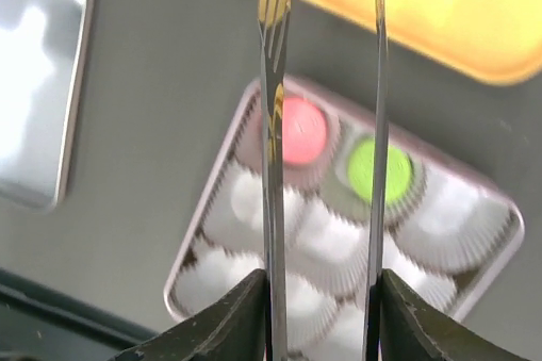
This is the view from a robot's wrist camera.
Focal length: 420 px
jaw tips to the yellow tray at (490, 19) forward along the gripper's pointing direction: 18.1 cm
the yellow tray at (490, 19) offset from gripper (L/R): right 10.2 cm
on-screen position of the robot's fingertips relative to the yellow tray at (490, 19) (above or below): below
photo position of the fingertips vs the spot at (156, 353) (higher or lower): higher
